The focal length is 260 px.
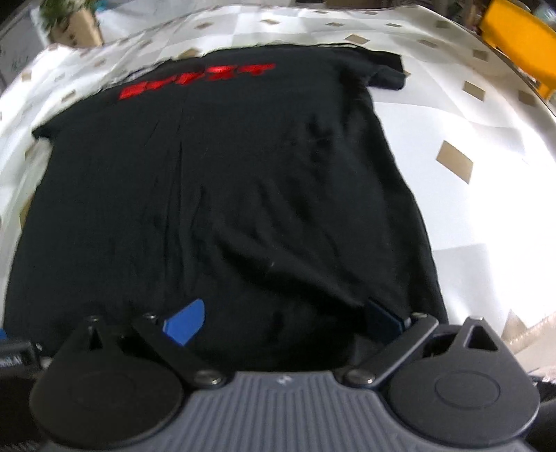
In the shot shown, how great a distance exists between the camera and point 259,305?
0.160 m

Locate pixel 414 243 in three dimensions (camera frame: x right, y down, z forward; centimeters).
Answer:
(9.5, 0.3, 17.4)

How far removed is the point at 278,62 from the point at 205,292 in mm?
303

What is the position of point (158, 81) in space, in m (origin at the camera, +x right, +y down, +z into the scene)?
(-0.176, -0.222, 0.283)

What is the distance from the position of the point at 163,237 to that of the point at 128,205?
0.183 ft

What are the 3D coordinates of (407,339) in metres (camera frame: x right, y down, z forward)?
(0.040, 0.032, 0.073)

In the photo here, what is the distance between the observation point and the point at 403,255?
0.566ft

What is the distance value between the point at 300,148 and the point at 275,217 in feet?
0.241

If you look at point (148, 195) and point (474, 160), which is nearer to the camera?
point (148, 195)

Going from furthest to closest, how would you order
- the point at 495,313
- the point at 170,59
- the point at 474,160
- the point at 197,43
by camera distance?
the point at 197,43 → the point at 170,59 → the point at 474,160 → the point at 495,313

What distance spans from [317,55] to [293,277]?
0.319 meters

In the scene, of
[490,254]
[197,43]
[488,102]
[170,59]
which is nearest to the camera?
[490,254]

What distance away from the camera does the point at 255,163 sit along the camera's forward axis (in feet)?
0.700

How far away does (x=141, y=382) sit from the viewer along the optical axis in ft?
0.162

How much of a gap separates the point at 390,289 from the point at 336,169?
10.5cm

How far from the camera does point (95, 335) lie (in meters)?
0.072

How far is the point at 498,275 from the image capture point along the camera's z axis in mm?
168

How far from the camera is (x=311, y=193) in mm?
196

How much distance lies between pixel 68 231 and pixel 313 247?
23.2 centimetres

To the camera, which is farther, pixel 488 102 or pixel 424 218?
pixel 488 102

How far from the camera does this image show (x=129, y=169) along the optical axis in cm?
21.6

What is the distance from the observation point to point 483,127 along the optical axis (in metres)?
0.262

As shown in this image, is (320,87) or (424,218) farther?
(320,87)
